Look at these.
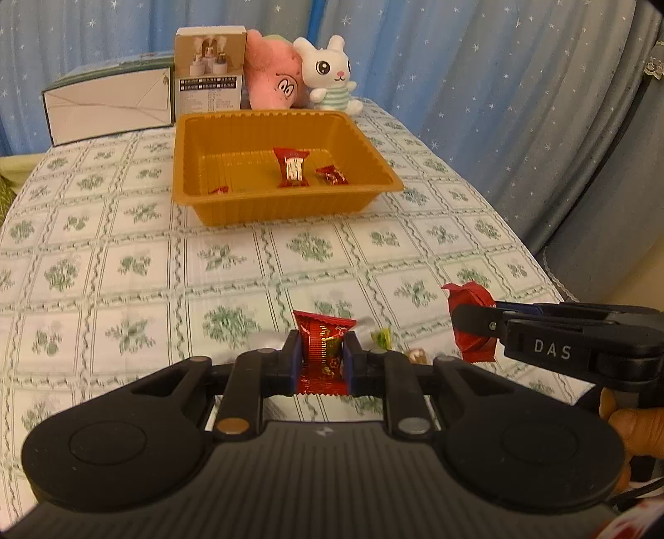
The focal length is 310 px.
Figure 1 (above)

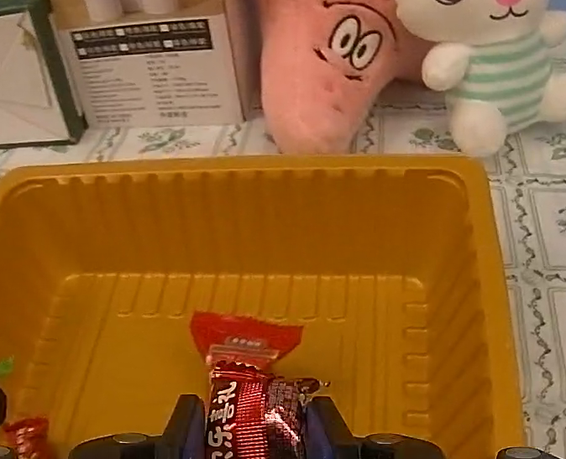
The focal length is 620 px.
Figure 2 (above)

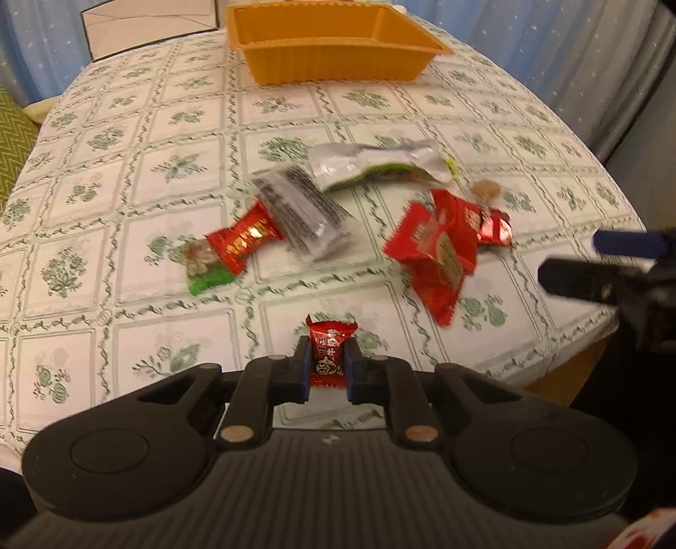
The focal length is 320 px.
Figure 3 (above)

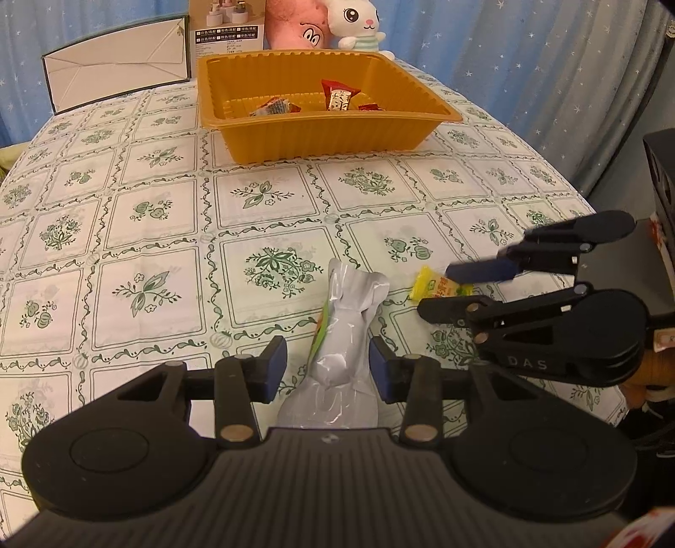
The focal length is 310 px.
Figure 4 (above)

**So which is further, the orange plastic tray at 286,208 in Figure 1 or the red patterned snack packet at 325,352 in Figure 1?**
orange plastic tray

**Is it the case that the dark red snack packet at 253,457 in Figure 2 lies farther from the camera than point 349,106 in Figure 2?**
No

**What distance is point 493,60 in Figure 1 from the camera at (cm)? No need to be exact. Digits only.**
69

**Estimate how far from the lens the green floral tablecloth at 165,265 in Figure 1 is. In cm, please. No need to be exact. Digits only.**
30

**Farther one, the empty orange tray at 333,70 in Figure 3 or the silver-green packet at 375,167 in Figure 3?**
empty orange tray

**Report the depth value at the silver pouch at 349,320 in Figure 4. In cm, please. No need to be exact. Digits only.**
17

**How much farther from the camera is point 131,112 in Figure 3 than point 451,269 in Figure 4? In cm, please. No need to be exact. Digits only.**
8

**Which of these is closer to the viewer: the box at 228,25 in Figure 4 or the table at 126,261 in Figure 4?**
table

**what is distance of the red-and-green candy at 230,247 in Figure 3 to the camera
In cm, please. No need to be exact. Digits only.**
19

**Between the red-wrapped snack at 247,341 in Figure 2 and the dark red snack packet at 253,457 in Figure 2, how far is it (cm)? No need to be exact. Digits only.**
15

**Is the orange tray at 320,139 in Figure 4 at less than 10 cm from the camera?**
No

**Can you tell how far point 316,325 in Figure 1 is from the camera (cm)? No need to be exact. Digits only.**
15

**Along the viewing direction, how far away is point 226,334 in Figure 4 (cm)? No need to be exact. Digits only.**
18

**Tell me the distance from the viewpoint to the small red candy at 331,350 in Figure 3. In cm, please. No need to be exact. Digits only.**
15

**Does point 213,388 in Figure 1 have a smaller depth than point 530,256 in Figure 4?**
Yes

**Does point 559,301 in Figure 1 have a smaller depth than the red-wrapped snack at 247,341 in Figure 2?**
No

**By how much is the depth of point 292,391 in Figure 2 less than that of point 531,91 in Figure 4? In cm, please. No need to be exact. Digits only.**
67

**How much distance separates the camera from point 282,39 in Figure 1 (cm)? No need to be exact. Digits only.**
52

